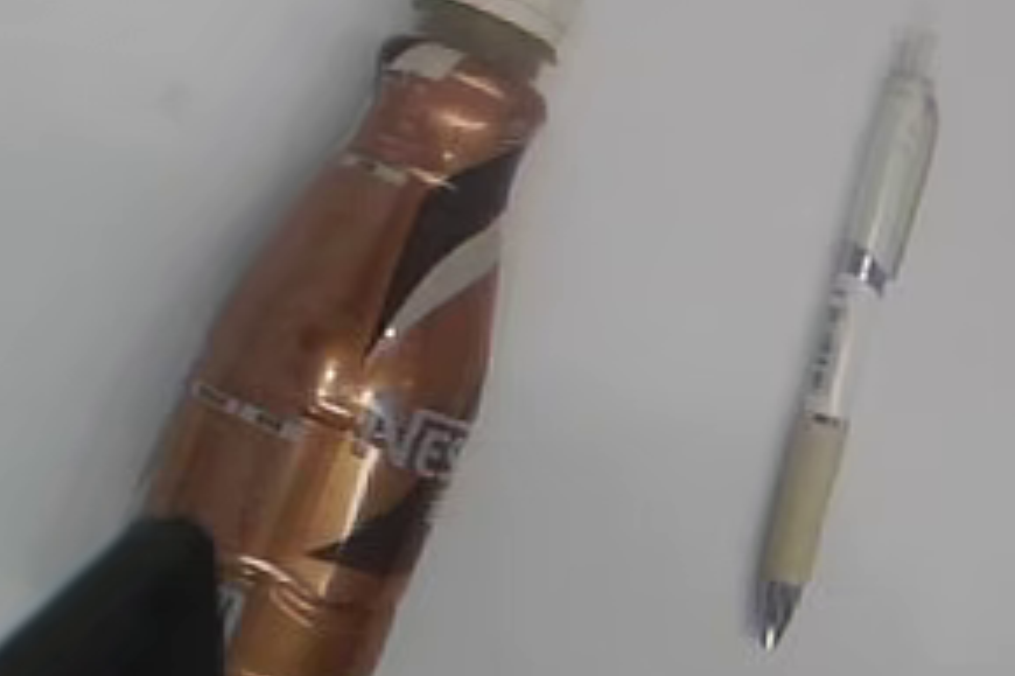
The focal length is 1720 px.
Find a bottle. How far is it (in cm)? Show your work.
Position in the image: (313, 439)
Opposite edges: (246, 280), (480, 374)
Size in the image = sqrt((480 - 246)**2 + (374 - 280)**2) = 252 px
Real size ~ 5.0 cm
Distance from the camera = focal length * real size / size in the image = 1720 * 5.0 / 252 = 34.1 cm
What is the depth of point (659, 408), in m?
0.40
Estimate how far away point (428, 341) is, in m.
0.34
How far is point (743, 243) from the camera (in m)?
0.41
